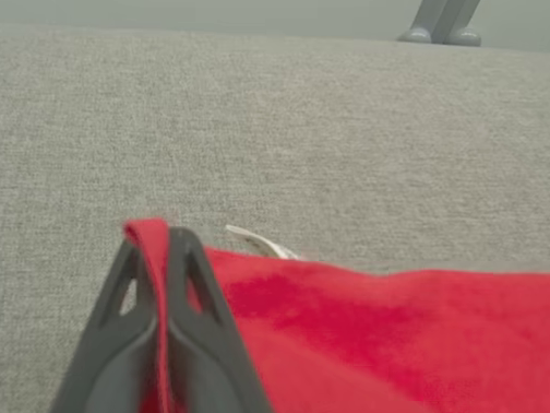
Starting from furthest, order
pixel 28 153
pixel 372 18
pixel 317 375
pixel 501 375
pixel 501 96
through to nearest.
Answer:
pixel 372 18 → pixel 501 96 → pixel 28 153 → pixel 501 375 → pixel 317 375

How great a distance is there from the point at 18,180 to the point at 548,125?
23.5 cm

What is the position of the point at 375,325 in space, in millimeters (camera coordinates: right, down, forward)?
(27, 33, 157)

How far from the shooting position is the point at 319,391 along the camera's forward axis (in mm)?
133

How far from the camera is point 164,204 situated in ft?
0.590

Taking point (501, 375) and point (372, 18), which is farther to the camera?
point (372, 18)

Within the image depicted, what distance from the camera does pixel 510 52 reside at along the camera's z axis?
0.356 m

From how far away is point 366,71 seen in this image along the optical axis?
28.8 centimetres

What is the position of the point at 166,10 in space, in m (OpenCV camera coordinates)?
(-0.116, -0.215, 0.573)

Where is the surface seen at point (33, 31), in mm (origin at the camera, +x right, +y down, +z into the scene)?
(-126, -94, 263)

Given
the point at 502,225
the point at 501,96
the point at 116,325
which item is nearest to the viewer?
the point at 116,325

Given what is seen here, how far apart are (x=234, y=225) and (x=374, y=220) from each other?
0.164 feet

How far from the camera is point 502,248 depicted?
20.0 cm

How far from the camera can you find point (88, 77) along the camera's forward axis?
233 millimetres

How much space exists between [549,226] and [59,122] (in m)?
0.186

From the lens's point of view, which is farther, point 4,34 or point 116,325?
point 4,34

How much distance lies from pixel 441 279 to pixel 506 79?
17.6 centimetres

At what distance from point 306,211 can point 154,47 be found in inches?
5.30

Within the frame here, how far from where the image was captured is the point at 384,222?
197 mm

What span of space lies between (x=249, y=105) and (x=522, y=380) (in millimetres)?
143

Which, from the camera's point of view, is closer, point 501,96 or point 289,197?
point 289,197

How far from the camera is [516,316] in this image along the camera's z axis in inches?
6.89

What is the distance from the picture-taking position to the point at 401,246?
191 mm
